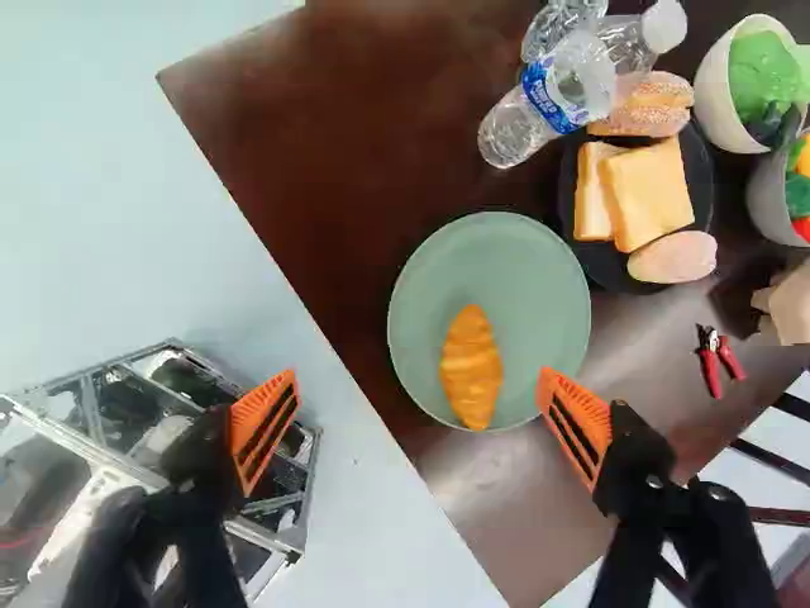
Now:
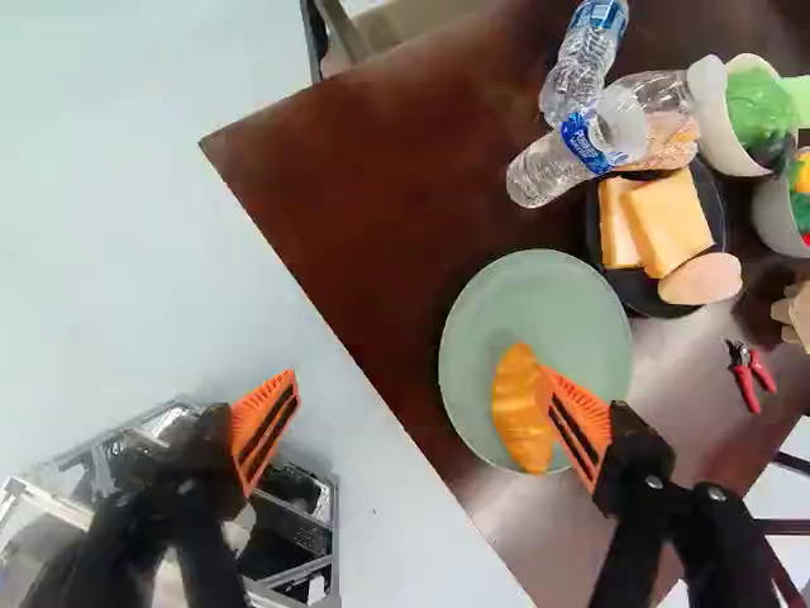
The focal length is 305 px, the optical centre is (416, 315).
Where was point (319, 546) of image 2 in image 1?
[294, 484]
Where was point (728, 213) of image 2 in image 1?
[719, 191]
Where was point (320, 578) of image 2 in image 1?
[290, 511]
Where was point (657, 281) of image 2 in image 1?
[627, 256]
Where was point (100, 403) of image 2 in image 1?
[98, 340]
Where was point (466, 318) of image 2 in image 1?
[421, 276]
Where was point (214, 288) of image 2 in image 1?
[207, 236]
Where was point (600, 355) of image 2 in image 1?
[558, 325]
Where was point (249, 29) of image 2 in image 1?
out of view
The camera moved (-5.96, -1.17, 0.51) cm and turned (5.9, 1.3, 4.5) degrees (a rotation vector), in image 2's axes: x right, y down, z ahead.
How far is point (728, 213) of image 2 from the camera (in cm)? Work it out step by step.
Same point in image 1: (719, 191)
Lens distortion: too large to triangulate
Depth ≈ 46.0 cm
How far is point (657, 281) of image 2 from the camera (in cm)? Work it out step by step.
Same point in image 1: (627, 256)
Lens distortion: small
Without the rotation = (627, 256) rotated by (-5.9, -1.3, -4.5) degrees = (610, 273)
Shift in x = 610 − 657 = -47 px
Pixels from centre = 610 − 416 = 194 px
Depth = (focal length × move right − pixels from centre × move ahead) ÷ shift = (305 × (-5.96) − 194 × 0.51) ÷ (-47) = (-1817.8 − 98.94) ÷ (-47) = -1916.74 ÷ (-47) = 40.8 cm
